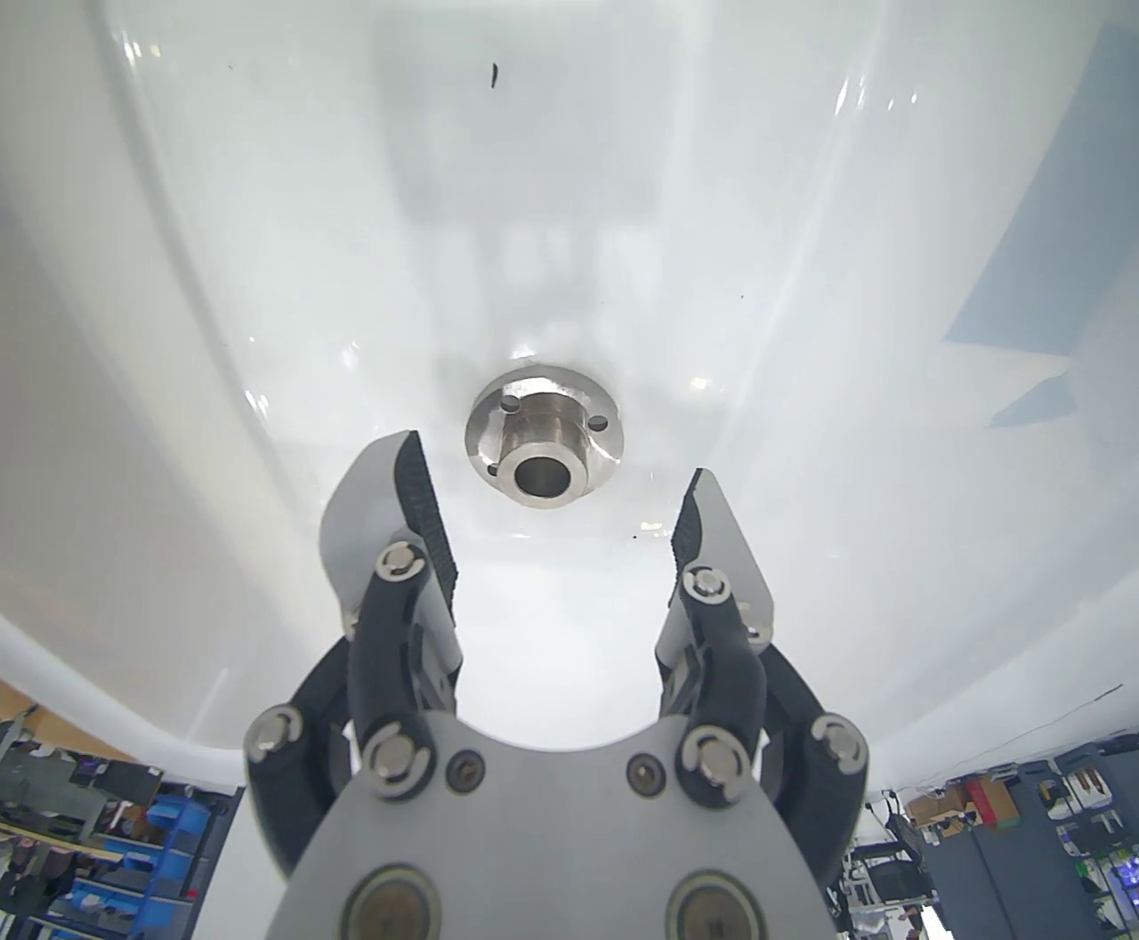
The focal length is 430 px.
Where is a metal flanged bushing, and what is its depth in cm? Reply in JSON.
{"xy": [543, 434], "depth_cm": 13.3}
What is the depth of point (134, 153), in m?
0.099
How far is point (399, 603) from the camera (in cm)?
7.7
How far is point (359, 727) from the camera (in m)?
0.062
